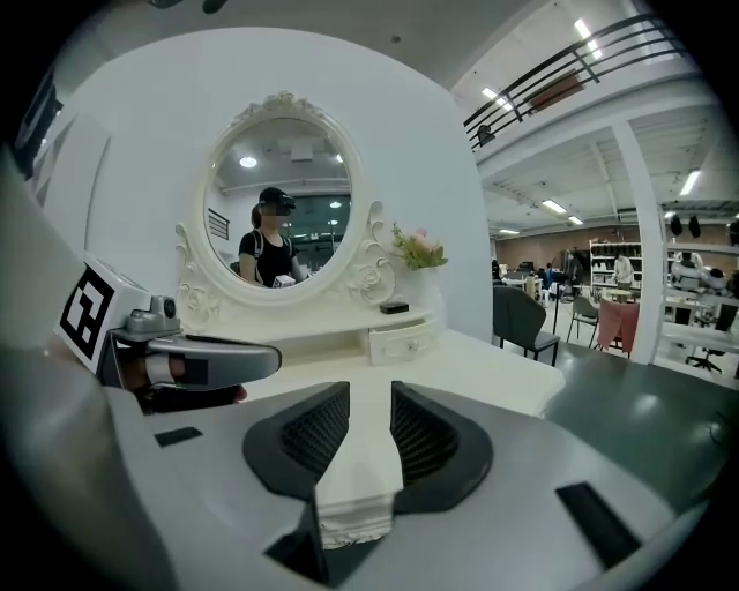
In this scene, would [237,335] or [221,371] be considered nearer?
[221,371]

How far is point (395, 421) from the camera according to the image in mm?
93

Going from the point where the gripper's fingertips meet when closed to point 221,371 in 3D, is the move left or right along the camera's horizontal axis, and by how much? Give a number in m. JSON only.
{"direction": "left", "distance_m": 0.100}

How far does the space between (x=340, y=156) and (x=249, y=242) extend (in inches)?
15.14

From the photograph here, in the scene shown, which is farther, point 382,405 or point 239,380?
point 382,405

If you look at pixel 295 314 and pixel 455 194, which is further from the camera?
pixel 455 194

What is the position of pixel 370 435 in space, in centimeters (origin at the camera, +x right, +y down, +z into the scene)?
(0.0, 17.5, 18.4)

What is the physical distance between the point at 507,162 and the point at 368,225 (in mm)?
2883

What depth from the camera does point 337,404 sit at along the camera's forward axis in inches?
3.68

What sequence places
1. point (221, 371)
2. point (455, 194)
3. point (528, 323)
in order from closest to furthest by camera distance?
point (221, 371)
point (455, 194)
point (528, 323)

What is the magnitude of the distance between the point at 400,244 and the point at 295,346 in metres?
0.416

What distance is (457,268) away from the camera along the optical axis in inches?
26.02

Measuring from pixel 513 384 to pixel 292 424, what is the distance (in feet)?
1.072

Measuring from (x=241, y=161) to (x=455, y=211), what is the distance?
2.598 ft

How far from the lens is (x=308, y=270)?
1.577 feet

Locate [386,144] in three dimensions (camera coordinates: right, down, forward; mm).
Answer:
(58, -542, 510)

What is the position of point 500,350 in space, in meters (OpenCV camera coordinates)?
(0.303, 0.126, 0.342)

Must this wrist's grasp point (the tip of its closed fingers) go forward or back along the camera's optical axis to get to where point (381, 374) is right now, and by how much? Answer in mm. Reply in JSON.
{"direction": "forward", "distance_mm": 221}

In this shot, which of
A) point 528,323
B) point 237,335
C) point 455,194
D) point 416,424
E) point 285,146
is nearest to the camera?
point 416,424

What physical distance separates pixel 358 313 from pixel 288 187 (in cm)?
43.5

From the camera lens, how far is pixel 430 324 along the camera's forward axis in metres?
0.392

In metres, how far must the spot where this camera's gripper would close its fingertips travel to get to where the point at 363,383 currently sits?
0.225

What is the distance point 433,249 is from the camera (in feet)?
1.558

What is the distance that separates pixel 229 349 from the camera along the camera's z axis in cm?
10.5

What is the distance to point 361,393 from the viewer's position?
27.5 cm

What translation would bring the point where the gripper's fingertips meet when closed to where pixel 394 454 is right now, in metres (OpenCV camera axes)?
(0.034, 0.122, 0.047)

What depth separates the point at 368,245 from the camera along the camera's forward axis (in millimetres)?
483
